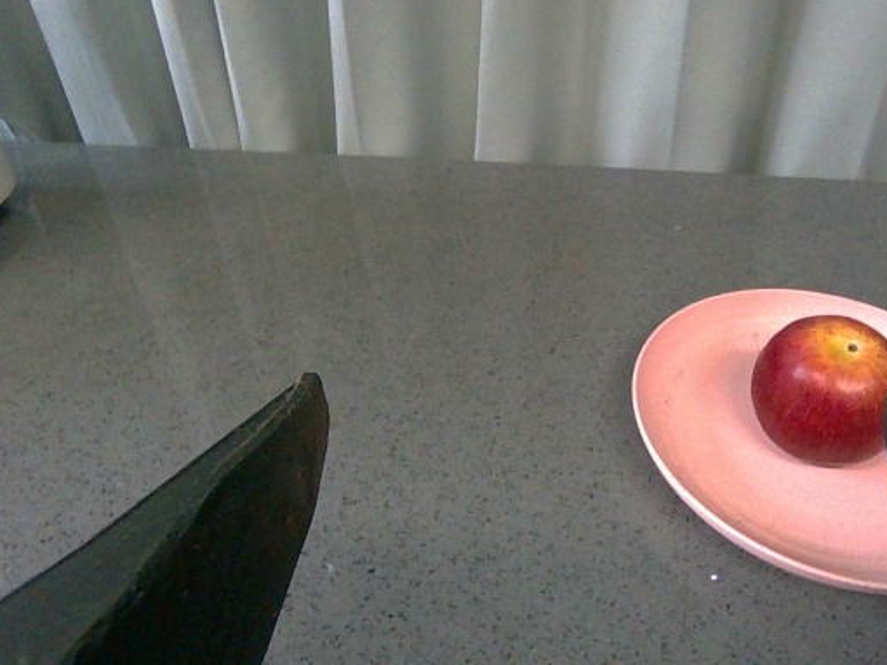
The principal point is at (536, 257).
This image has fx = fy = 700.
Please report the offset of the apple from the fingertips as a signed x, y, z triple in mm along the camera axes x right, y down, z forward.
(139, 44, 253)

